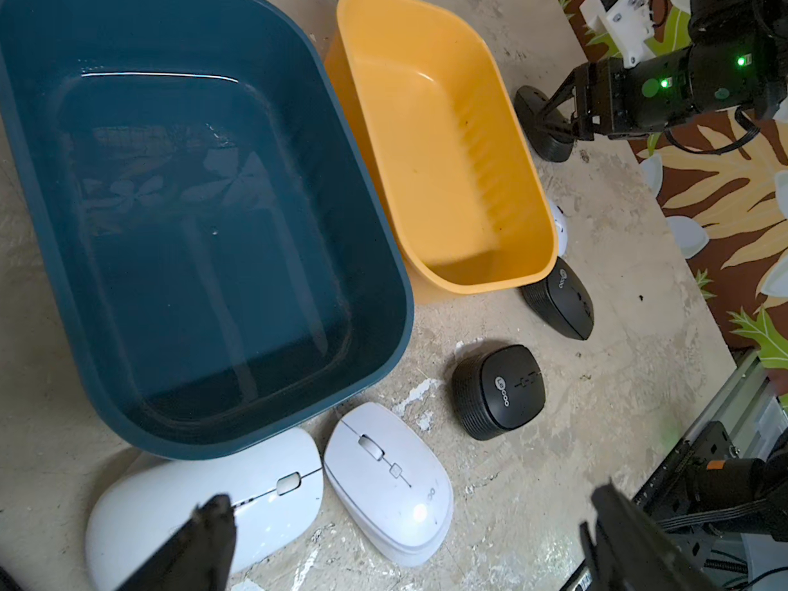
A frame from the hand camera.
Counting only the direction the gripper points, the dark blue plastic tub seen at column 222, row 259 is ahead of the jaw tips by 184 millimetres.
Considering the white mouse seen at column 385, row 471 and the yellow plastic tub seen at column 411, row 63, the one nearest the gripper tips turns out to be the white mouse.
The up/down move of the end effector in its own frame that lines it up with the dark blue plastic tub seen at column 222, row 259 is 28 millimetres down.
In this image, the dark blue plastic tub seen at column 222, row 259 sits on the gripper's left.
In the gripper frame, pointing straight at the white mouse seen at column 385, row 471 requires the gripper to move down.
